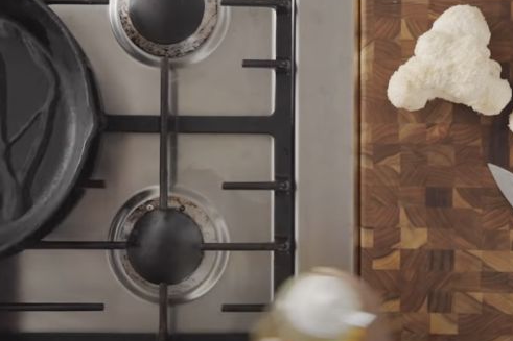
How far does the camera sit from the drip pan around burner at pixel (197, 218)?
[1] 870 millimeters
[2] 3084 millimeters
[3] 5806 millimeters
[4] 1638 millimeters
1
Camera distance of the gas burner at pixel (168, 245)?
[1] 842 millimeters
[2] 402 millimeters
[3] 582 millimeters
1
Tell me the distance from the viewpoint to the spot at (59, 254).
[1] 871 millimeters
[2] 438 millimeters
1
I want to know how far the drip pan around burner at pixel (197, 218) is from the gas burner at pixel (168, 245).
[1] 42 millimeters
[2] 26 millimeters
1
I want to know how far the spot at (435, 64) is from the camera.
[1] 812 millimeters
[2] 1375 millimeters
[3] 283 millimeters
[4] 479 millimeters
1
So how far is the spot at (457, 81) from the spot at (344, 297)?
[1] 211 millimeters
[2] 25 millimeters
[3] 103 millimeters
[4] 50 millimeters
1
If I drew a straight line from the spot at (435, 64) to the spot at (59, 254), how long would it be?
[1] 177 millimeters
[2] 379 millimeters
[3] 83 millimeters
2
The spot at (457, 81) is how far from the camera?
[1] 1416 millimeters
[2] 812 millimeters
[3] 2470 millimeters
2
